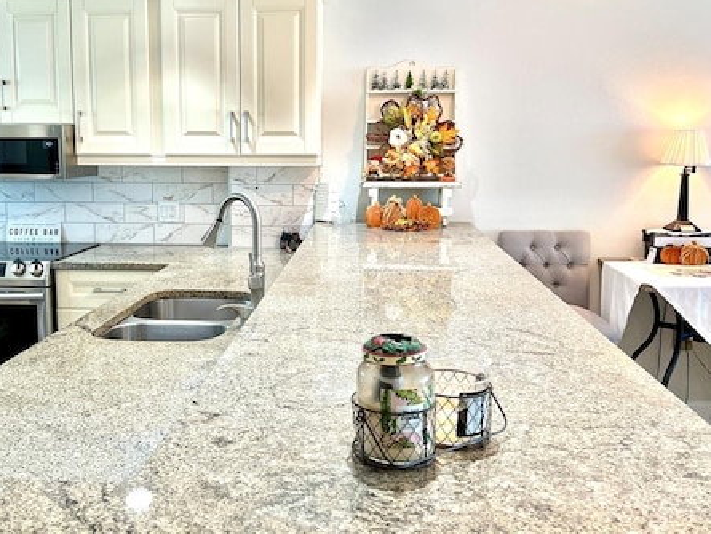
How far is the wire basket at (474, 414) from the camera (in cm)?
102.1
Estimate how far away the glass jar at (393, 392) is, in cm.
95.2
